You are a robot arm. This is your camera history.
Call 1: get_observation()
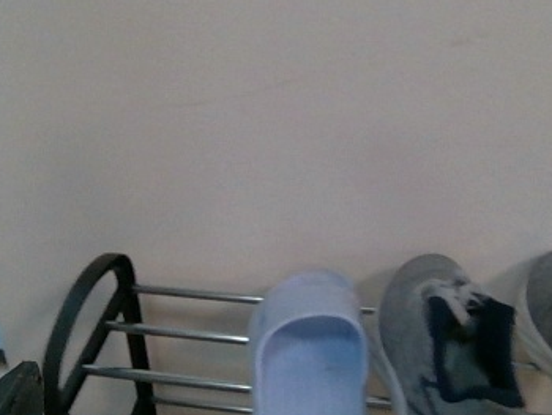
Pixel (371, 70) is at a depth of 545 millimeters.
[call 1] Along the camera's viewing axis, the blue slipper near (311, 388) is 484 millimeters out.
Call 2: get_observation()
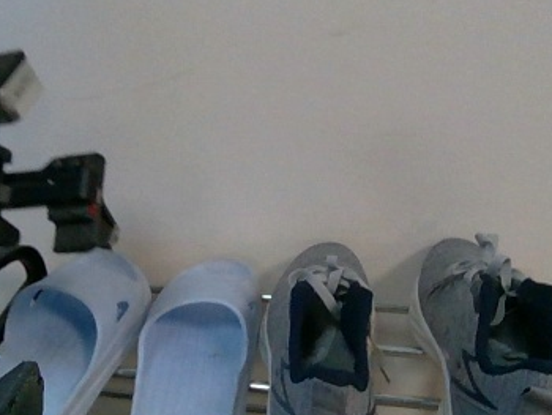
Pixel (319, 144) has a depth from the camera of 577 millimeters.
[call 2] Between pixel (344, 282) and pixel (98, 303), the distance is 197 millimeters.
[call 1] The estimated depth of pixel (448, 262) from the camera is 568 millimeters.
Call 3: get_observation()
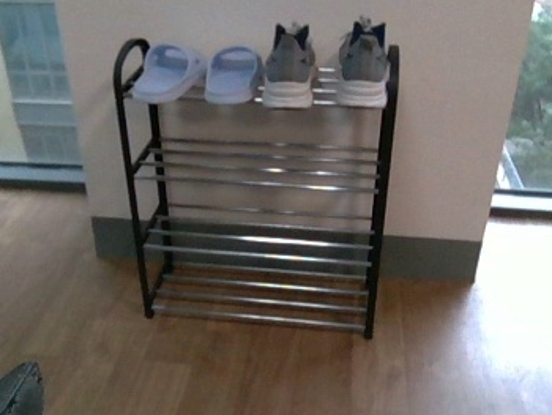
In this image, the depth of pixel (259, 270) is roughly 1444 millimeters.
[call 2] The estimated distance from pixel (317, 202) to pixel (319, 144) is 58 millimeters.
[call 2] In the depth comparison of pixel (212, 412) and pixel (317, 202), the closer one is pixel (212, 412).
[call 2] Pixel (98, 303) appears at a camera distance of 498 millimeters.
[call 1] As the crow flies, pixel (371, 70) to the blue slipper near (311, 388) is 270 millimeters.
